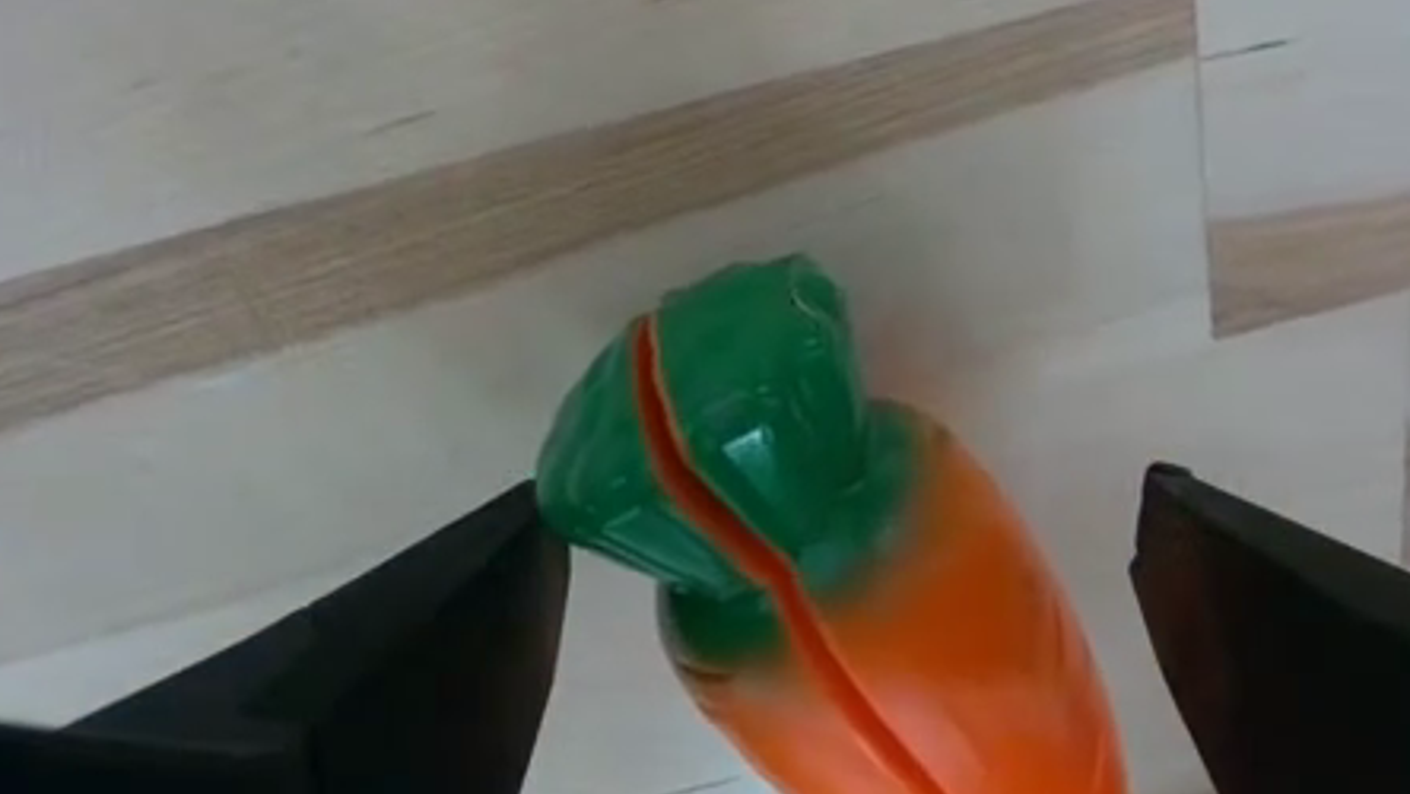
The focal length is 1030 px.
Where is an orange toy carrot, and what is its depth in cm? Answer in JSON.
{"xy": [871, 630], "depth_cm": 9.6}
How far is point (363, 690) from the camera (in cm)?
6.4
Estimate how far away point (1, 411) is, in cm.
11.2
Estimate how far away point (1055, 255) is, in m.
0.120
